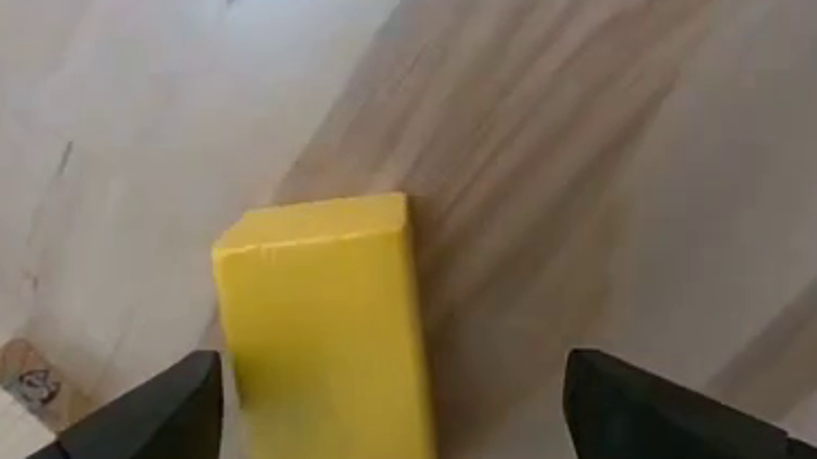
[request] Report the depth value at the yellow block at column 333, row 388.
1. 2 in
2. 4 in
[reply] 2
